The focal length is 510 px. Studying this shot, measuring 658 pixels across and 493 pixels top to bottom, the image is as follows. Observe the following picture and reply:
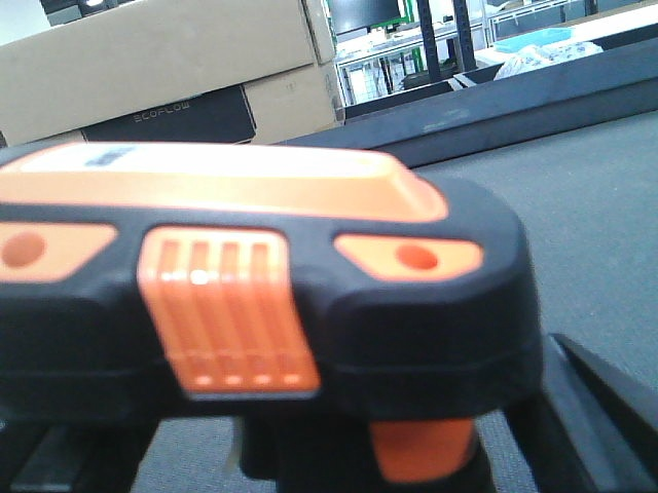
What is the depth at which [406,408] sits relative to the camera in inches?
2.53

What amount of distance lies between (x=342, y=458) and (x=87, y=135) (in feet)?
2.543

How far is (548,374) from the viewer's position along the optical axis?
0.104 meters

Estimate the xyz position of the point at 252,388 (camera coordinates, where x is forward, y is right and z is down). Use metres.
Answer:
(0.078, -0.012, 0.024)

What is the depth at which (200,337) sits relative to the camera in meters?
0.079

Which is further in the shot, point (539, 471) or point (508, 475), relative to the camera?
point (508, 475)

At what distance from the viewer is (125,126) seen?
0.747m

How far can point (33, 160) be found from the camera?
0.087m

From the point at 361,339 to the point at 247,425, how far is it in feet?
0.165

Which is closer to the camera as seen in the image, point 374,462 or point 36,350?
point 36,350

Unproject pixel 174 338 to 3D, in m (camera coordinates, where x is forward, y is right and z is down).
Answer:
(0.074, -0.023, 0.016)

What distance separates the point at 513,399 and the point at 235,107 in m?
0.697

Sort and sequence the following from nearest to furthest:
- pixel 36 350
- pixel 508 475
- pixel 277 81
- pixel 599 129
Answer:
pixel 36 350, pixel 508 475, pixel 599 129, pixel 277 81

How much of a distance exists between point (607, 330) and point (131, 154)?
290 mm

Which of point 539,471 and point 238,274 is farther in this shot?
point 539,471

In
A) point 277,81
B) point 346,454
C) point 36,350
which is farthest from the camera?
point 277,81

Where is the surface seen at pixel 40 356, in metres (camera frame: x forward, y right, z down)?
(0.062, -0.035, 0.015)

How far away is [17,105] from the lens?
2.402 ft

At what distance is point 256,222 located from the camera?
71 mm

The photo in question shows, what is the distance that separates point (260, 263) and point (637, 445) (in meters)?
0.068

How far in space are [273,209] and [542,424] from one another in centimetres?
7.2

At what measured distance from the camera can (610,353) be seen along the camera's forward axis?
277 mm

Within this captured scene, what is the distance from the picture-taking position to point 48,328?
2.38 inches
